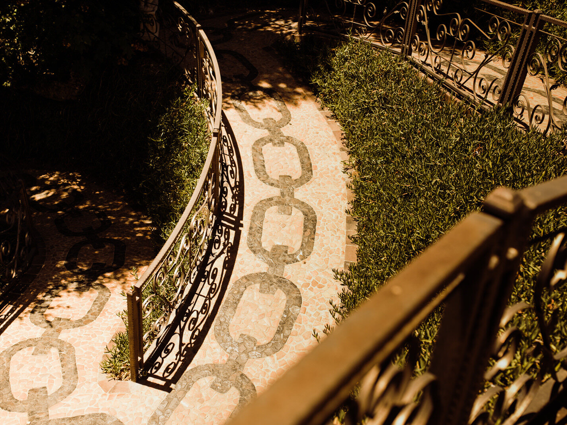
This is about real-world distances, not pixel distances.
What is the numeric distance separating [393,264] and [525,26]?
10.6 ft

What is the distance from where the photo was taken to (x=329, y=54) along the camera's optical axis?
26.4 feet

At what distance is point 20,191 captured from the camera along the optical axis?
6.35 metres

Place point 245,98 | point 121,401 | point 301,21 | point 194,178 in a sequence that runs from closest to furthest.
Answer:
point 121,401, point 194,178, point 245,98, point 301,21

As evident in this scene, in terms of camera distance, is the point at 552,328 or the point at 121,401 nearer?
the point at 552,328

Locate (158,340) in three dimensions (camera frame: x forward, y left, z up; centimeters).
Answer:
(444, 126, -129)

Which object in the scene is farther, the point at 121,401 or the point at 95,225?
the point at 95,225

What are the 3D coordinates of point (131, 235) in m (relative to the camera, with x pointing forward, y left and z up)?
(7.03, 2.43, -0.37)

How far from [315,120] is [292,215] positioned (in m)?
2.16

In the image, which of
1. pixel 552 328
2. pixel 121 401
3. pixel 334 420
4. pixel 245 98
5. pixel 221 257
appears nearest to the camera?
pixel 552 328

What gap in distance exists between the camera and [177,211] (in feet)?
19.9

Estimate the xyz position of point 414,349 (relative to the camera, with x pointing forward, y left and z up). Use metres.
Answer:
(1.08, -0.32, -0.33)

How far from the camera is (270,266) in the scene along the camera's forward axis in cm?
501

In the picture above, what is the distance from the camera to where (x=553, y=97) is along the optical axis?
22.9 feet

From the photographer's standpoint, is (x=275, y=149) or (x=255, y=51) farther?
(x=255, y=51)

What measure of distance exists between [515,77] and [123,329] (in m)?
5.61

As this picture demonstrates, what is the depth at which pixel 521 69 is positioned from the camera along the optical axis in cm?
526

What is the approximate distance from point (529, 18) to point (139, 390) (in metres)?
5.66

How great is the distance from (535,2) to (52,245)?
9811 mm

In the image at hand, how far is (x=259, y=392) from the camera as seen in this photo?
397 cm

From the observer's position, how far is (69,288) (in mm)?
6086

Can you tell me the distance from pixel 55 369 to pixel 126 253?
2.16 metres

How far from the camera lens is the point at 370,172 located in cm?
544
